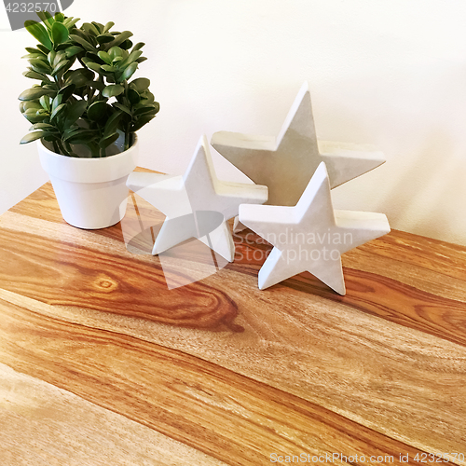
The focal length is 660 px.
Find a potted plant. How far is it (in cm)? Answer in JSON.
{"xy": [86, 115], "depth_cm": 69.5}
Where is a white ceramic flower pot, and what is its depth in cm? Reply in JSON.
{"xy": [90, 185], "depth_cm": 72.2}
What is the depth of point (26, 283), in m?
0.688
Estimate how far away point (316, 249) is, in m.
0.689
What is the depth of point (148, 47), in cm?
83.8
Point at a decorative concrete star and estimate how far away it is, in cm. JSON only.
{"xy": [293, 155], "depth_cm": 72.8}
